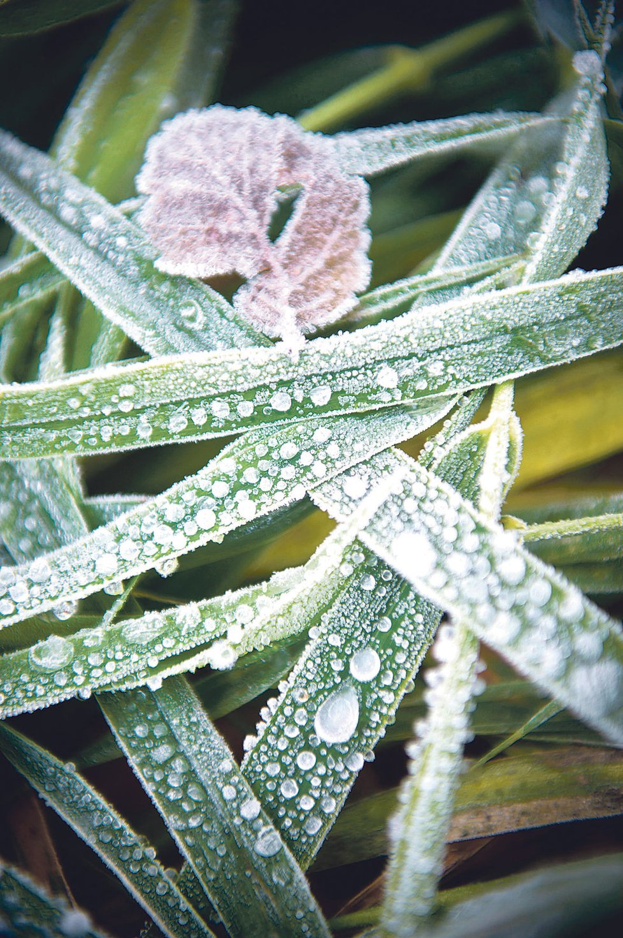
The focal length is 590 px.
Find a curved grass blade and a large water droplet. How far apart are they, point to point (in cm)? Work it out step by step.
Curved grass blade: pixel (445, 692), depth: about 3.4 cm
Large water droplet: pixel (337, 717), depth: about 3.7 cm
Difference across the image: about 0.7 cm
Depth difference = 3.7 - 3.4 = 0.3 cm
Total distance = sqrt(difference across the image^2 + depth difference^2) = sqrt(0.7^2 + 0.3^2) = 0.8 cm
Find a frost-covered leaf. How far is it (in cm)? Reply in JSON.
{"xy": [338, 700], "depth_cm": 3.7}
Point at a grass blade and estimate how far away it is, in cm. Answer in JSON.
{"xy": [423, 139], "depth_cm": 4.8}
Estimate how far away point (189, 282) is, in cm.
4.2
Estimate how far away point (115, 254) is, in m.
0.043
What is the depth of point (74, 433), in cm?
3.8
